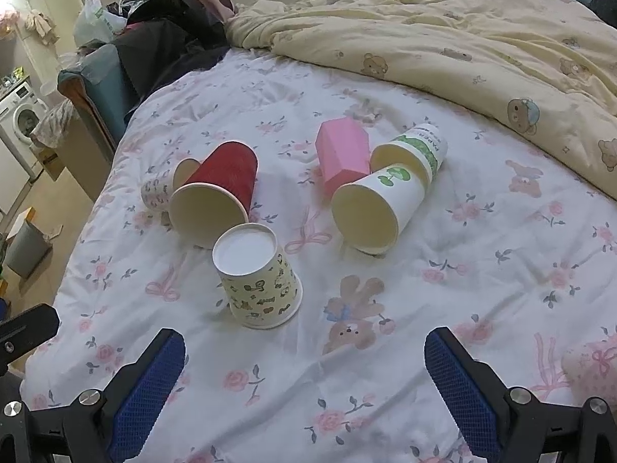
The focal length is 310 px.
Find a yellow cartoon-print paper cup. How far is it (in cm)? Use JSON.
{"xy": [261, 286], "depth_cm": 23.3}
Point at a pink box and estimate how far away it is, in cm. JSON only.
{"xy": [343, 150], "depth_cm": 32.7}
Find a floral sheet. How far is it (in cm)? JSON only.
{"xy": [315, 433], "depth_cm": 19.1}
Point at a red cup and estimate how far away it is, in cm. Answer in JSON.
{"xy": [213, 201], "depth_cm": 29.3}
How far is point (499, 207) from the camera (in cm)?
28.8
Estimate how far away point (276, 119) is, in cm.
49.9
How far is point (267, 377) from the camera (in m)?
0.235
